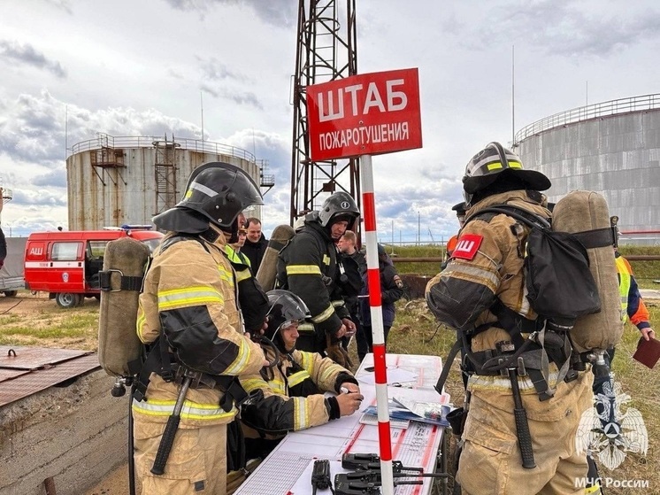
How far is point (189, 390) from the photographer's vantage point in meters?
2.11

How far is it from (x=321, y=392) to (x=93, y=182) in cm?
2499

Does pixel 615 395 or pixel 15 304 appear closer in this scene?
pixel 615 395

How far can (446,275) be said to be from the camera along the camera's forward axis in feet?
6.79

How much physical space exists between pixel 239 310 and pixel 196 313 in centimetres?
41

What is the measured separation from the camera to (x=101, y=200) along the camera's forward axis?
23.9 meters

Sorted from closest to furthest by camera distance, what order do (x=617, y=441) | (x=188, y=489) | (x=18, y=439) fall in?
(x=188, y=489) < (x=18, y=439) < (x=617, y=441)

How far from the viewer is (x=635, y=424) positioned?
429cm

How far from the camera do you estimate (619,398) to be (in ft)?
14.4

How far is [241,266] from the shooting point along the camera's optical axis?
102 inches

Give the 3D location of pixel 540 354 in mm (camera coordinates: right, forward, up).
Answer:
(948, 1985, -483)

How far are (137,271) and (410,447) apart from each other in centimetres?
172

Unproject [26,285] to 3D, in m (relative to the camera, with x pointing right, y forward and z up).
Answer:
(-8.74, 12.66, -1.09)

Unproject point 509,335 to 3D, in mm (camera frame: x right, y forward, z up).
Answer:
(842, 2068, -412)

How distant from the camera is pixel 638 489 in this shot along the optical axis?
131 inches

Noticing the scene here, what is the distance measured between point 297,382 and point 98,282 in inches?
53.6

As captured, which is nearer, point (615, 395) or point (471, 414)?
point (471, 414)

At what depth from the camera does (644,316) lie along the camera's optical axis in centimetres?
377

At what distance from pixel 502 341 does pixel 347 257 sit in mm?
3108

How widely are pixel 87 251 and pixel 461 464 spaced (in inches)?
484

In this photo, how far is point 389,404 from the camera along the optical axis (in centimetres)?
280

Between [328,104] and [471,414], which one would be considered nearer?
[328,104]

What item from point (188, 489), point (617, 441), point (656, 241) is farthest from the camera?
point (656, 241)
